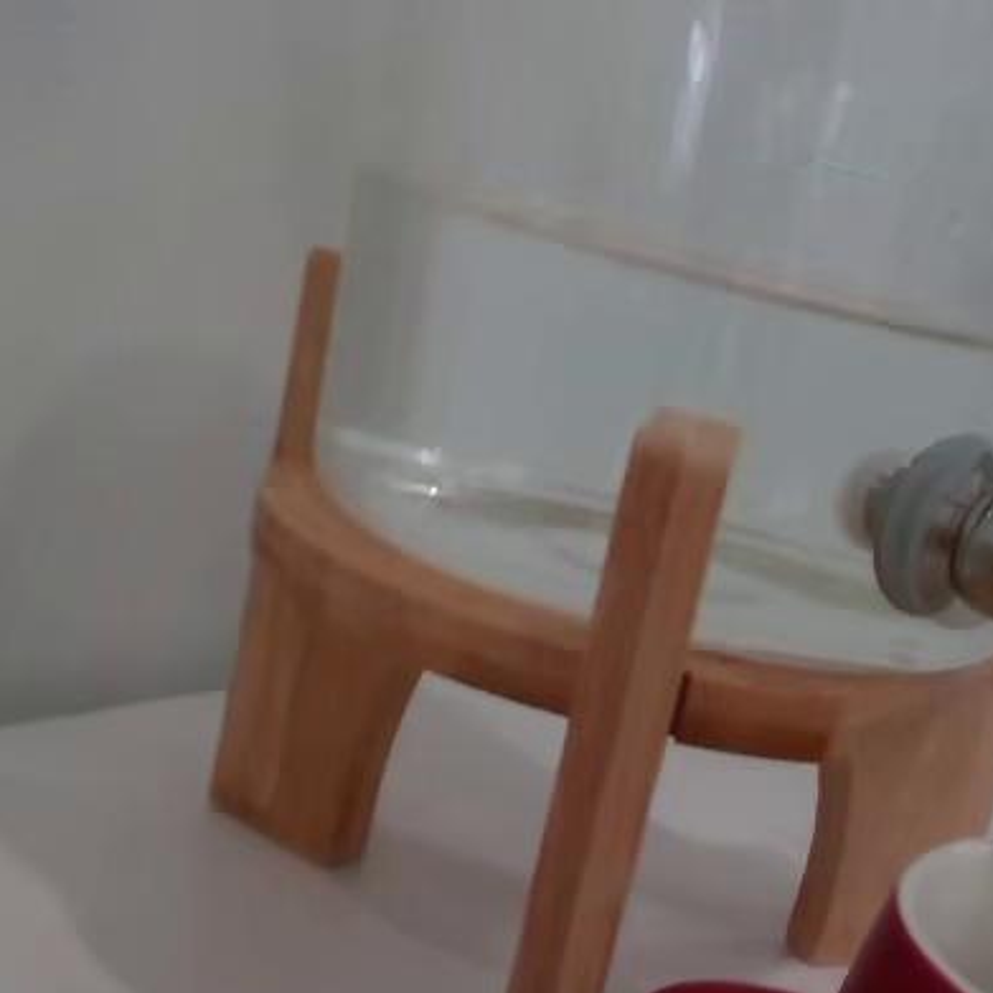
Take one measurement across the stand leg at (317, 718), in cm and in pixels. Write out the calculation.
Actual size ~ 4.3 cm
Endpoints: (229, 690), (391, 742)
Apparent size = sqrt((391 - 229)**2 + (742 - 690)**2) = 170 px
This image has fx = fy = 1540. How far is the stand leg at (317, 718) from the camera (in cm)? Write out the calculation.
Distance = focal length * actual size / apparent size = 1540 * 4.3 / 170 = 39.0 cm
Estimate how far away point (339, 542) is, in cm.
26.8
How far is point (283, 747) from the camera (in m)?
0.37
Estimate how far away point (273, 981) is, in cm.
32.0
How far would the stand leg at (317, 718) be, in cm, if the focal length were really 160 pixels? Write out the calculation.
Distance = focal length * actual size / apparent size = 160 * 4.3 / 170 = 4.0 cm
